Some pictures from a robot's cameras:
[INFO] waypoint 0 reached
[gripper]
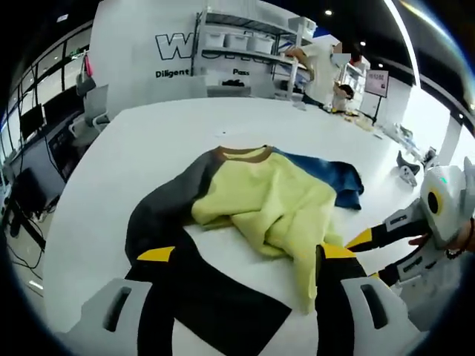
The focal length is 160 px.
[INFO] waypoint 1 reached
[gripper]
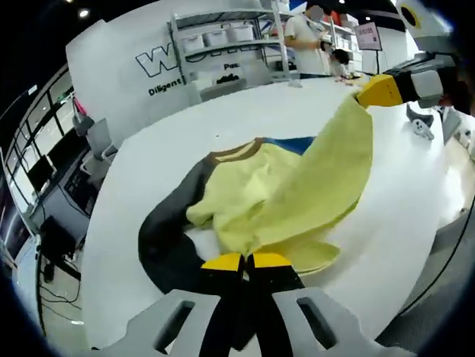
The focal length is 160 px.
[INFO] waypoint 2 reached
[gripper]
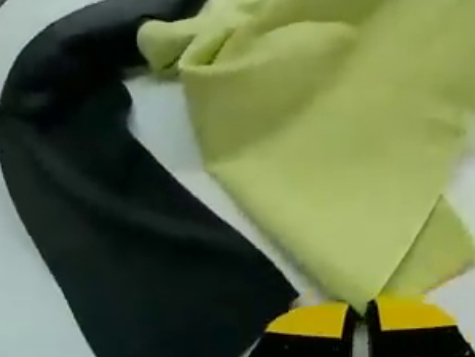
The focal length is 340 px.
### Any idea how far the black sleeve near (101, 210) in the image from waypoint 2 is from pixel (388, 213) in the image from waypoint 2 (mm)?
About 130 mm.

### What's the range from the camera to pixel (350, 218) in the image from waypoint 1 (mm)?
About 199 mm.

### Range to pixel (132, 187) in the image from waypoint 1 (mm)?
About 390 mm.

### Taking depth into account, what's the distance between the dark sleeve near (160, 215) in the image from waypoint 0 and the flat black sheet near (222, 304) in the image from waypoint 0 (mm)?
About 125 mm.

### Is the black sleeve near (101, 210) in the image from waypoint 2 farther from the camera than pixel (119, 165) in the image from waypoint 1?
Nope.

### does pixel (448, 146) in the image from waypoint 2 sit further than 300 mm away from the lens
Nope.

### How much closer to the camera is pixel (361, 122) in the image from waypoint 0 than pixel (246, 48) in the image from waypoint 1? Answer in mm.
1064 mm.

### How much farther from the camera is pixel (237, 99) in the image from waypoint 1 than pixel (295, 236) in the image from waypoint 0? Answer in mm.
671 mm.

